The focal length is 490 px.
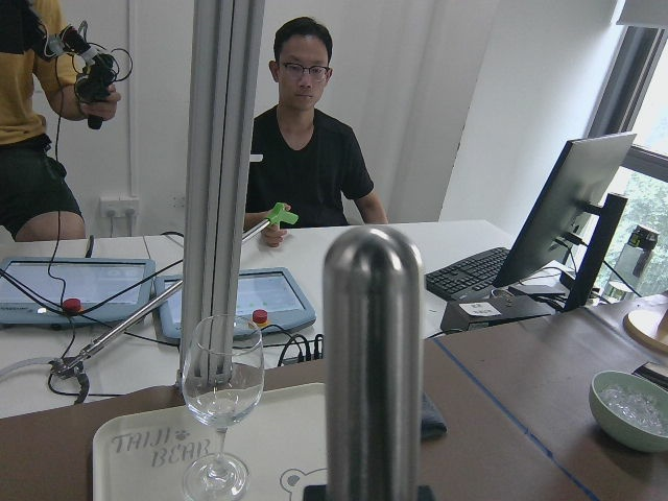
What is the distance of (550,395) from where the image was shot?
76.0 cm

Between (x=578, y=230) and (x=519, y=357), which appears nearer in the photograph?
(x=519, y=357)

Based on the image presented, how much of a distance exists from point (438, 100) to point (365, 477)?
2.451 meters

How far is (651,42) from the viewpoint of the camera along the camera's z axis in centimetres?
246.7

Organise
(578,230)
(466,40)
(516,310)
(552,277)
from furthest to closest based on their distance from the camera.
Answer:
(466,40), (552,277), (578,230), (516,310)

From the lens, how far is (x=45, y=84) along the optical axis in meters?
1.452

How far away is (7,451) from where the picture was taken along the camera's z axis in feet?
1.708

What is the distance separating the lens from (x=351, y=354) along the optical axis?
9.6cm

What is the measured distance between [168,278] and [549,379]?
771 mm

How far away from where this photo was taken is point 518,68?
2260 millimetres

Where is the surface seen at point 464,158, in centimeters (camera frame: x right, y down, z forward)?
(63.5, -46.4, 236.6)

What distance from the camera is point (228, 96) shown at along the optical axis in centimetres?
48.4

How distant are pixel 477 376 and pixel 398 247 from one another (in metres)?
0.737

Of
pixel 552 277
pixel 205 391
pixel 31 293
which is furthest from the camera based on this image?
pixel 552 277

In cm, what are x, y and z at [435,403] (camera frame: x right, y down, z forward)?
(14.6, 21.7, 70.1)

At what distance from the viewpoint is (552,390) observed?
2.522ft

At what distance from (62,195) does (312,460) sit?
1.079 meters

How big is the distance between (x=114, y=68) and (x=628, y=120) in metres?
2.652

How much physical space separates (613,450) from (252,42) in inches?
27.42

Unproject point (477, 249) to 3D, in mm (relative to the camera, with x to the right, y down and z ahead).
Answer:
(446, -11, 1514)

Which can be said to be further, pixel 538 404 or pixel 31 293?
pixel 31 293

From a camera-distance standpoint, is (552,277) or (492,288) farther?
(552,277)

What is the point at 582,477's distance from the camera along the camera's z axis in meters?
0.616
